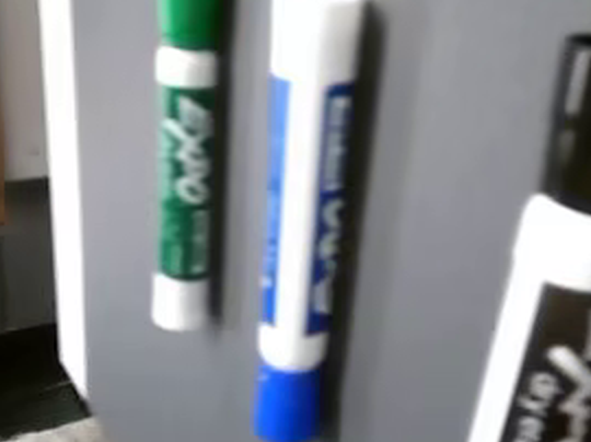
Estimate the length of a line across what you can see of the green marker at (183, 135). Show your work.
Actual span ≈ 1.5 cm
Edges: (161, 135), (213, 136)
Span in the image = √((213 - 161)² + (136 - 135)²) = 52 px
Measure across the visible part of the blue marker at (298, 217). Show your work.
Actual span ≈ 1.7 cm
Edges: (268, 215), (342, 222)
Span in the image = √((342 - 268)² + (222 - 215)²) = 74 px
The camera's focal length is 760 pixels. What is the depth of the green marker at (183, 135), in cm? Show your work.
Distance = focal length × actual span / span in the image = 760 × 1.5 / 52 = 21.9 cm
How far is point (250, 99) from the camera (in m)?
0.206
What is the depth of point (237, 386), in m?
0.244
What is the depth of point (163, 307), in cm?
24.6
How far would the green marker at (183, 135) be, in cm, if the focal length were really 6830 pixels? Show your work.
Distance = focal length × actual span / span in the image = 6830 × 1.5 / 52 = 197.0 cm
